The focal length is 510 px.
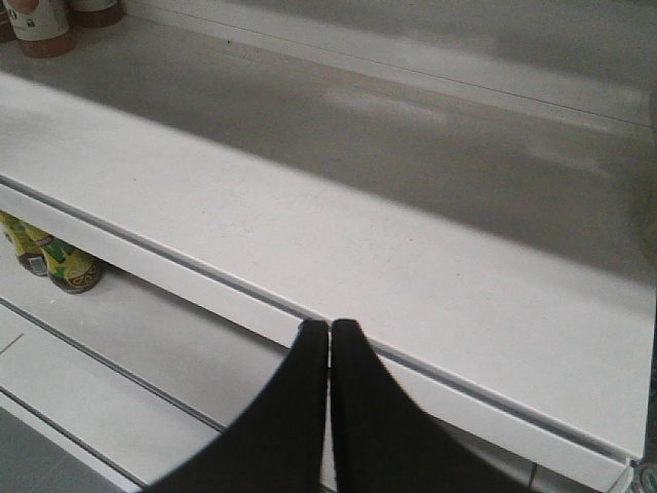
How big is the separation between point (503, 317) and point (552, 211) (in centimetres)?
13.6

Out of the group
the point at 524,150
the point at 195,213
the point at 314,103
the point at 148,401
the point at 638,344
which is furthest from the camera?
the point at 148,401

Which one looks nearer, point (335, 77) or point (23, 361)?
point (335, 77)

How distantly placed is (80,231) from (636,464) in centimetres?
42.5

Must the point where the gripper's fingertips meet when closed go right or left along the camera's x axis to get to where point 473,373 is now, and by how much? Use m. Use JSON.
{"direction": "right", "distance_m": 0.090}

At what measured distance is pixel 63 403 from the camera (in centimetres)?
63.9

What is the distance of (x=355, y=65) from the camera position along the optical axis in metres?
0.612

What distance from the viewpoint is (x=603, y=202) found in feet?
1.461

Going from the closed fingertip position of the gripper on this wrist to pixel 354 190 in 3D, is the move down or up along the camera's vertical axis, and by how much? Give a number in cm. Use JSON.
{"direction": "up", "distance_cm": 6.8}

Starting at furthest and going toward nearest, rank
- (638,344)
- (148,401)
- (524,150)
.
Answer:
(148,401), (524,150), (638,344)

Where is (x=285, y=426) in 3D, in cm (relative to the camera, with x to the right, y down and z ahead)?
(-0.6, 2.8, 7.4)

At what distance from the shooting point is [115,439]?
1.987 feet

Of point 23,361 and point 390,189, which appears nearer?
point 390,189

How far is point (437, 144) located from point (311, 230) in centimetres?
18.2

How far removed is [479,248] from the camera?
0.400m

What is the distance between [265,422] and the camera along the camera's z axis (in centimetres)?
7.5

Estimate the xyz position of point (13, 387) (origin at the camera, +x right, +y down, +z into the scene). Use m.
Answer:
(-0.404, 0.198, 0.655)

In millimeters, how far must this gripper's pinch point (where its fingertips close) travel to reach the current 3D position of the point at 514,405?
224

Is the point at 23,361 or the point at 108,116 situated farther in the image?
the point at 23,361

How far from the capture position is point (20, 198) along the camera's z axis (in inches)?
17.87

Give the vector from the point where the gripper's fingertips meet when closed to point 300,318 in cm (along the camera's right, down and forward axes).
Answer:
(-2.0, 2.9, 22.9)

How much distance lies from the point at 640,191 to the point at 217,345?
520 mm

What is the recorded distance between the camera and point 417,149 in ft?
1.651

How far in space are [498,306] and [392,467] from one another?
0.314 metres

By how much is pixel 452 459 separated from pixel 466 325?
11.45 inches

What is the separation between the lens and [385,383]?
0.088 metres

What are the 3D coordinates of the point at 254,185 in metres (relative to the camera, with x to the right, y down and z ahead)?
(-0.067, -0.043, 0.455)
